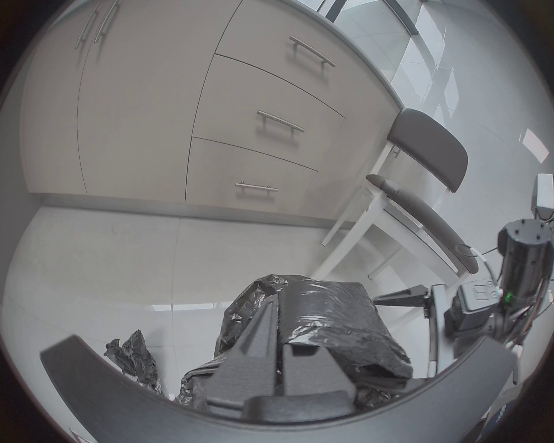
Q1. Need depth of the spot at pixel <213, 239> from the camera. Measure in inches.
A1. 21.2 inches

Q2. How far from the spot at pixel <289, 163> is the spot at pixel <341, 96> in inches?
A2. 11.6 inches

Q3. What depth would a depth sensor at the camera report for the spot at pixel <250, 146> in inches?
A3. 16.4 inches

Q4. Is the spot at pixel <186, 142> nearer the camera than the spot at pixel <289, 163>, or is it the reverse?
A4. the spot at pixel <186, 142>

